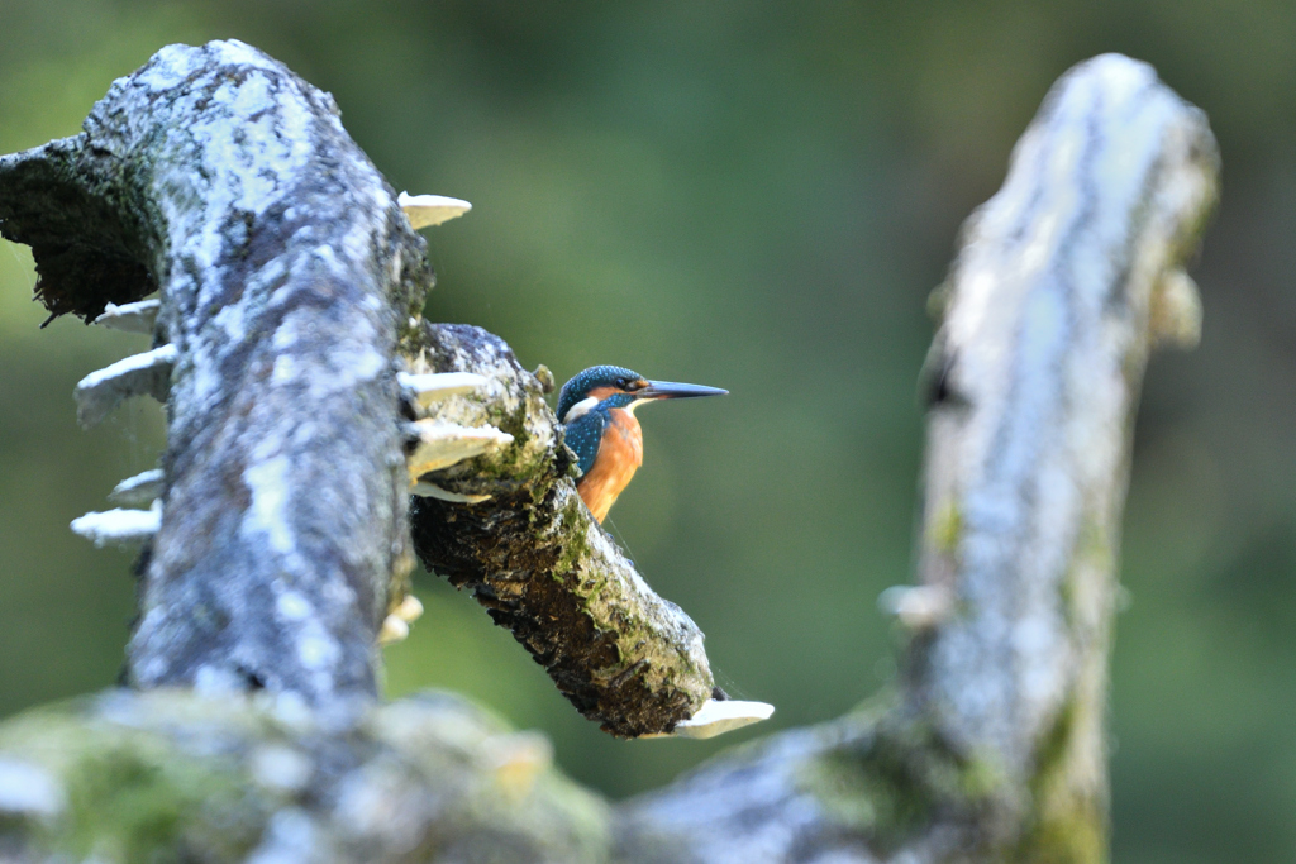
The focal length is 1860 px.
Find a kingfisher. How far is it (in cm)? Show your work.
Pixel: (611, 428)
Endpoints: (581, 499), (637, 372)
Apparent span = sqrt((637 - 581)^2 + (499 - 372)^2) = 139 px
Real span: about 5.9 cm
Distance from the camera = focal length * real span / apparent span = 1860 * 5.9 / 139 = 78.9 cm
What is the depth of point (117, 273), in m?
0.541
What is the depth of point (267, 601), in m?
0.402
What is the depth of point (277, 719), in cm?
37.7
